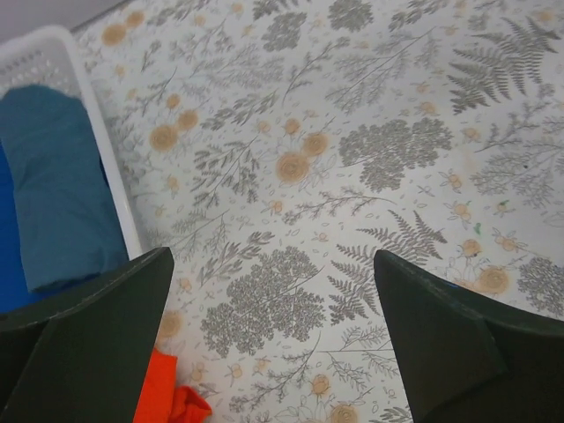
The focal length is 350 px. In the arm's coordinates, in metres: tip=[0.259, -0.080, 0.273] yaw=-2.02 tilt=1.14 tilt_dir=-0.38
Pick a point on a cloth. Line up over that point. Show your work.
Cloth: pixel (71, 241)
Spot straight below the gripper: (305, 287)
Gap right in the picture: about -0.240 m
Gap up in the picture: about 0.042 m
Picture right, in the arm's axes = (cos(yaw), sin(yaw)) = (cos(-2.02), sin(-2.02)) = (-0.434, -0.901)
Picture up, in the arm's axes = (-sin(yaw), cos(yaw)) = (0.901, -0.434)
Move = gap right * picture right + gap up * picture up = -0.240 * (-0.434, -0.901) + 0.042 * (0.901, -0.434) = (0.142, 0.198) m
Target = tip + move = (0.259, -0.080) + (0.142, 0.198) = (0.401, 0.118) m
Distance to move = sqrt(0.142^2 + 0.198^2) = 0.244 m
Lined up before moving (within 0.02 m)? 0.244 >= 0.02, so no
